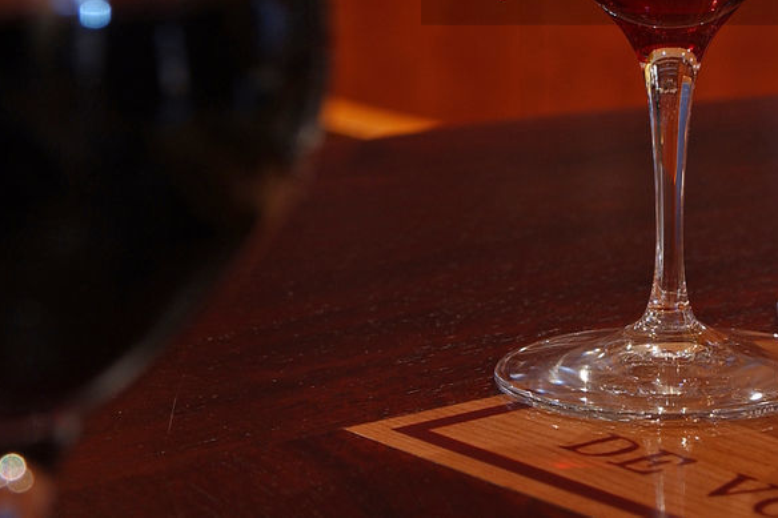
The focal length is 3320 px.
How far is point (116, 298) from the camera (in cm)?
51.9
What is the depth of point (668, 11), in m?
0.74
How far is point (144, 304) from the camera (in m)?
0.52
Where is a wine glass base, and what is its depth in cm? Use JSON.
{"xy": [666, 373], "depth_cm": 71.1}
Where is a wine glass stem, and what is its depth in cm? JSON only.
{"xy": [666, 188], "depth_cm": 72.7}
